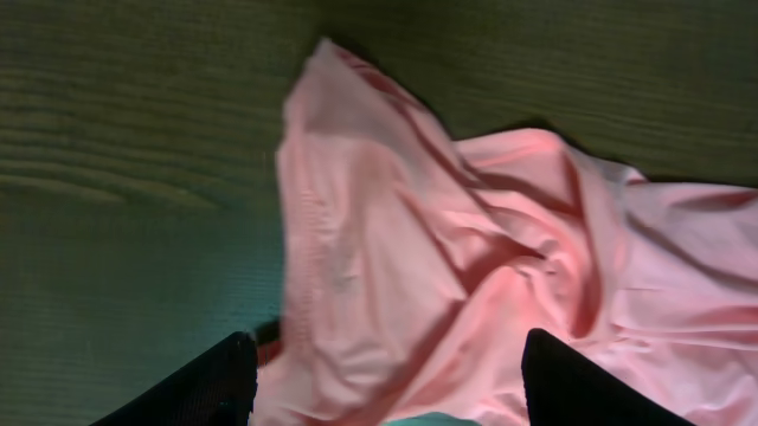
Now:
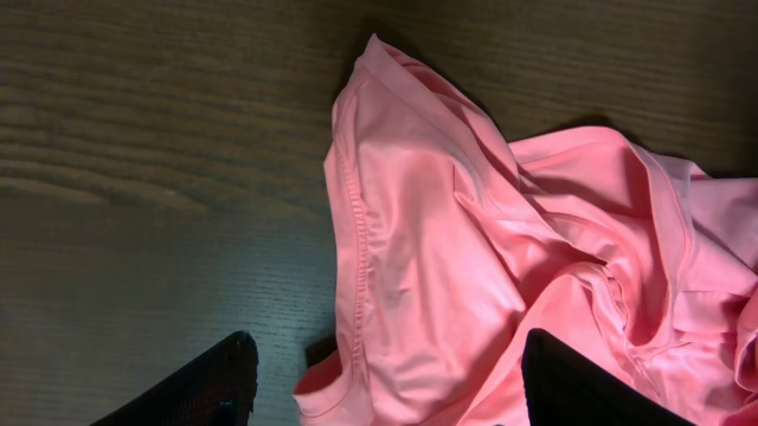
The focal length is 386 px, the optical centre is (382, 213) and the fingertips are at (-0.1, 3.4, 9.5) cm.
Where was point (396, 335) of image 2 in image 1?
[342, 320]
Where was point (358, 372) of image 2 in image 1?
[302, 353]
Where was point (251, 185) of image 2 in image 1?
[257, 184]
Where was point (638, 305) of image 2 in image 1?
[579, 300]
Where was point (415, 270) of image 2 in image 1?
[361, 258]
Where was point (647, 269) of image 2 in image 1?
[585, 265]
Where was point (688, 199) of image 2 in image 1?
[623, 201]
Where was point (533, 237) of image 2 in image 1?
[477, 229]
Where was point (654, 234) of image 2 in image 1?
[590, 232]
